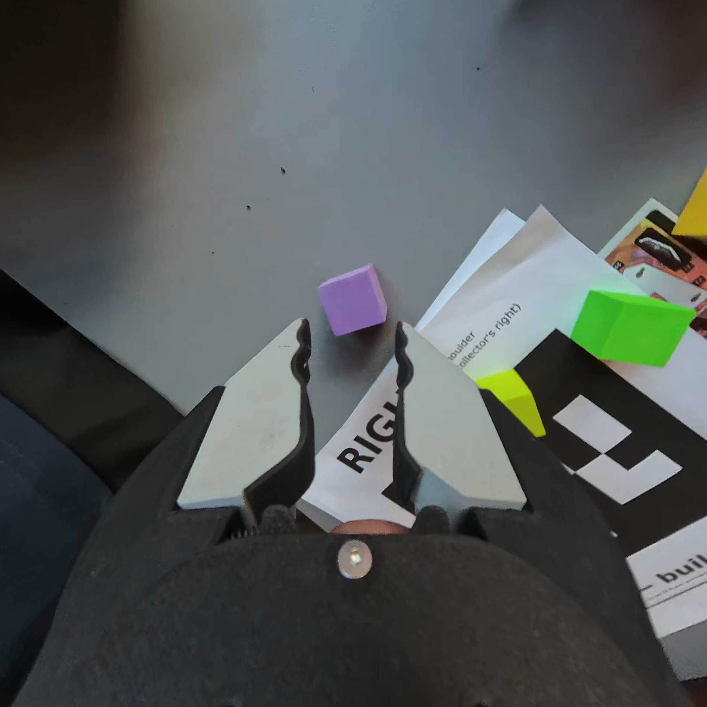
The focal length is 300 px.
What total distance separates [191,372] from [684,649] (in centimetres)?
40.7

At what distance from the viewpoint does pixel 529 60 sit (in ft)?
0.38

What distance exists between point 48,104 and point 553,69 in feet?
0.75

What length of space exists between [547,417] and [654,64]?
6.09 inches

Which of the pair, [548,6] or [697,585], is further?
[697,585]

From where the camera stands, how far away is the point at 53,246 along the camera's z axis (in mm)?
175

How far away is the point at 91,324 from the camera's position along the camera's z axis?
192mm

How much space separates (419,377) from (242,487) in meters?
0.06

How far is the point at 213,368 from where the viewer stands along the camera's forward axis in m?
0.19

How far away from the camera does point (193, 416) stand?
0.08 meters

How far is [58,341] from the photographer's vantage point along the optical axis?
188mm

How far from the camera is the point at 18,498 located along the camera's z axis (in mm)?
134

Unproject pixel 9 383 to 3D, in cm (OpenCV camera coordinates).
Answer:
(-18.2, 1.6, 15.8)

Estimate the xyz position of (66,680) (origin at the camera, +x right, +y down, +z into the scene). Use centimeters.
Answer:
(-3.9, 4.4, 4.0)

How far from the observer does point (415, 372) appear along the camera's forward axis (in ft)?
0.33

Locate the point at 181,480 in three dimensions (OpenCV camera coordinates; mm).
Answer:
(-38, 28, 66)

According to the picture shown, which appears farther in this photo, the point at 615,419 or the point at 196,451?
the point at 615,419

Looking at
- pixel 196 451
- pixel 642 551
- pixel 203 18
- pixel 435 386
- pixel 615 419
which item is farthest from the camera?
pixel 642 551

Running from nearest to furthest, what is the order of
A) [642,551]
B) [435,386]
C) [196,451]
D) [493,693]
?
[493,693] → [196,451] → [435,386] → [642,551]

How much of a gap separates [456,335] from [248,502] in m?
0.13

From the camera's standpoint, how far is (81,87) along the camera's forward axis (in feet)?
0.47

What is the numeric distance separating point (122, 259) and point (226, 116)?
99mm

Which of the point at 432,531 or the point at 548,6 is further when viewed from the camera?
the point at 548,6
